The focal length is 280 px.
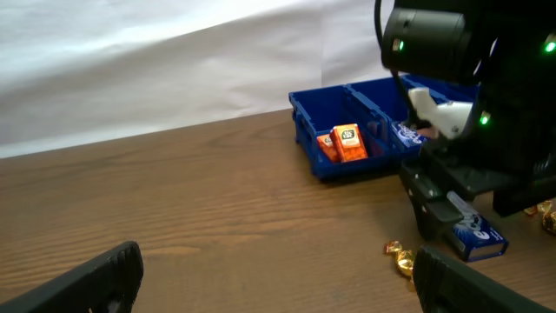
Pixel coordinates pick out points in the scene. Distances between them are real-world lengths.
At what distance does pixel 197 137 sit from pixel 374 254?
39.9 centimetres

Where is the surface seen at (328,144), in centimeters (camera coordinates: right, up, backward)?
(8.4, 1.9, -41.8)

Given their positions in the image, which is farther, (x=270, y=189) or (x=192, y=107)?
(x=192, y=107)

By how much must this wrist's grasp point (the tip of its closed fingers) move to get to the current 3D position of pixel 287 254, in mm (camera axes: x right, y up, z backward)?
(17, -67, -203)

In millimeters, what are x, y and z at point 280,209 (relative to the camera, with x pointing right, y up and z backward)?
(10, -67, -358)

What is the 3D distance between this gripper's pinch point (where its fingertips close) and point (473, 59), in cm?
19.4

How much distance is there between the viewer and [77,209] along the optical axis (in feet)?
1.34

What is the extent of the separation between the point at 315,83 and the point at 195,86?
0.25 m

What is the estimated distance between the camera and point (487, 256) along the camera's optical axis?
264 millimetres

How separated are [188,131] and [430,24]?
491 millimetres

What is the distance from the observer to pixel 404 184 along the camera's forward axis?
0.889 ft

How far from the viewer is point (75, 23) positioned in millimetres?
488

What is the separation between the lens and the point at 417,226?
0.29m

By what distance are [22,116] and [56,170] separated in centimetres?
14.9

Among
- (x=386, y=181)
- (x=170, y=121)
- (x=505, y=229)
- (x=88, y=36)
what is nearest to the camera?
(x=505, y=229)

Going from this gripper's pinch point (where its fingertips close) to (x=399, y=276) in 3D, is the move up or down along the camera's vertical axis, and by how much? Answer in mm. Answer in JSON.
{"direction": "down", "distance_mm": 76}

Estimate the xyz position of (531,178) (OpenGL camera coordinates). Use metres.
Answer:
(0.195, -0.016, -0.210)

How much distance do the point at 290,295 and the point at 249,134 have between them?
0.34 metres

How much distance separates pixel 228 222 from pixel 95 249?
0.16 meters

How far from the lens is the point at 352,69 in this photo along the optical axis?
0.60m

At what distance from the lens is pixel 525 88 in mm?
178

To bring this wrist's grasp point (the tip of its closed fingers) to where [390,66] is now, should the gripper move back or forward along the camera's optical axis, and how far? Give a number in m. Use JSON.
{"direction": "forward", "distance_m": 0.126}

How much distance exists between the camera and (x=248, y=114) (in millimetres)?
622

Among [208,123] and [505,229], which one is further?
[208,123]

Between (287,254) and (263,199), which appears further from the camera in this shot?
(263,199)

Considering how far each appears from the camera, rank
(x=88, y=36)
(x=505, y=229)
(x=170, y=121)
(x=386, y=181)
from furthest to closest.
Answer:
(x=170, y=121) > (x=88, y=36) > (x=386, y=181) > (x=505, y=229)

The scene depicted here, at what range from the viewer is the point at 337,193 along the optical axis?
0.37 metres
